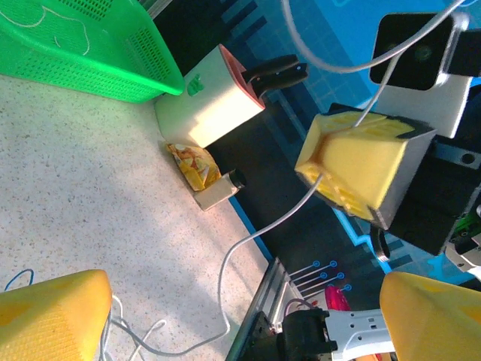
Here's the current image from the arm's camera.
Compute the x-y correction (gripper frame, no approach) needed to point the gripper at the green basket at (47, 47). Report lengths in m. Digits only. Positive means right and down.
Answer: (-0.222, -0.058)
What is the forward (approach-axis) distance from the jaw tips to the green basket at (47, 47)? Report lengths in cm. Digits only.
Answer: 28.5
